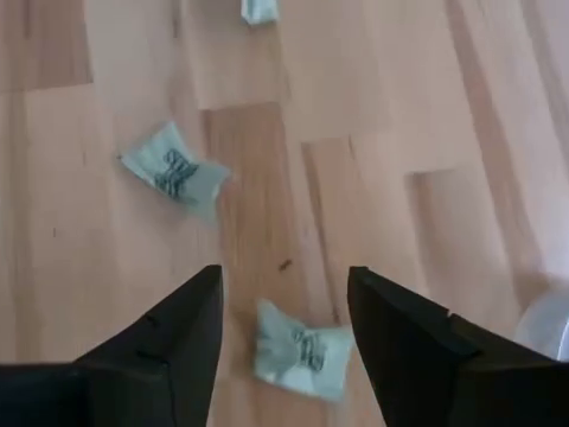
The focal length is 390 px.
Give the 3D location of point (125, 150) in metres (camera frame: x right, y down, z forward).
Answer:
(-0.070, -0.028, 0.164)

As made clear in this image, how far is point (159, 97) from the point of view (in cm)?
17.0

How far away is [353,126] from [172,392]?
152 mm

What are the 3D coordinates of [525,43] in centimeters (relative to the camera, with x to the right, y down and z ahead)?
(12.5, -8.9, 21.0)

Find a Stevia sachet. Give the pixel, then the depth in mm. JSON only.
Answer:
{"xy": [304, 355], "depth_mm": 166}

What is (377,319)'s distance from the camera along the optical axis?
0.289ft

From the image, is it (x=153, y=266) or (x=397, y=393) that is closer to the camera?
(x=397, y=393)

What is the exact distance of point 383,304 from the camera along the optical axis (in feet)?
0.28

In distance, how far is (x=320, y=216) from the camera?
177 millimetres

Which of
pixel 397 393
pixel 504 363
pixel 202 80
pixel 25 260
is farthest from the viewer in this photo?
pixel 202 80

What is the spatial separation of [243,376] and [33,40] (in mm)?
174

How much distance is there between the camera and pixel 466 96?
0.20 meters

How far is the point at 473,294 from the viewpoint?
18.6 centimetres

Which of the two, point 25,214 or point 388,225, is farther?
point 388,225

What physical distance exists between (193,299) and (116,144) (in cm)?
11.0

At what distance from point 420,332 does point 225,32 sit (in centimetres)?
16.2

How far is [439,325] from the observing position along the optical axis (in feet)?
0.24

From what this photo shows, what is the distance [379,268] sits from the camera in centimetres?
17.9
